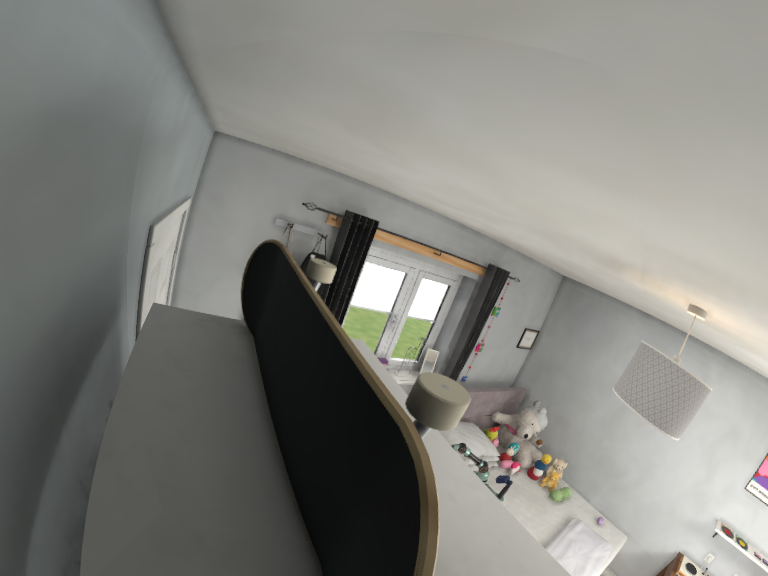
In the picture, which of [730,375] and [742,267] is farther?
[730,375]

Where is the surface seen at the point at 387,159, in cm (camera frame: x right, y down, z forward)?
(1.0, -37.4, 90.4)

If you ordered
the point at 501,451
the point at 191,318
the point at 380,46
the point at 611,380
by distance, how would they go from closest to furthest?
1. the point at 380,46
2. the point at 191,318
3. the point at 611,380
4. the point at 501,451

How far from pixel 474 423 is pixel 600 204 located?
3.06 m

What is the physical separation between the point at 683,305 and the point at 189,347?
1565mm

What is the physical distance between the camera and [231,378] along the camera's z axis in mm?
477

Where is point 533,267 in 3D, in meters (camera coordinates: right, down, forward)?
(1.459, -0.200, 2.967)

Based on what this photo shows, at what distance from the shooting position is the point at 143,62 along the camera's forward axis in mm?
264

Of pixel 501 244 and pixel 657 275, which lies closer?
pixel 657 275

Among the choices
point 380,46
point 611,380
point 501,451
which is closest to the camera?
point 380,46

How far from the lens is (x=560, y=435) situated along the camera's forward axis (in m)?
2.85

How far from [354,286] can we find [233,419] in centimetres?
167.4

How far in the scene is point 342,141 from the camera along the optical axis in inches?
33.49

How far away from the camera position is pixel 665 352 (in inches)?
84.18

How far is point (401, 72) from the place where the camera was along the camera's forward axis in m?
0.31

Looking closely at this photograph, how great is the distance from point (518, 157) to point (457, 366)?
100.02 inches

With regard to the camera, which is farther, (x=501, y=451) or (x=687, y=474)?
(x=501, y=451)

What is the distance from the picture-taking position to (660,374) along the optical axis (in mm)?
747

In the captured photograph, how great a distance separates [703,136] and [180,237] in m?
1.70

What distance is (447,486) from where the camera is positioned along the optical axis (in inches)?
16.21

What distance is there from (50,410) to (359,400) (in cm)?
36.0

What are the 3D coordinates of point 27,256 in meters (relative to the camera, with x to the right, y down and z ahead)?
(-0.300, -0.027, 0.156)

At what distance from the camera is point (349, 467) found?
0.24 m
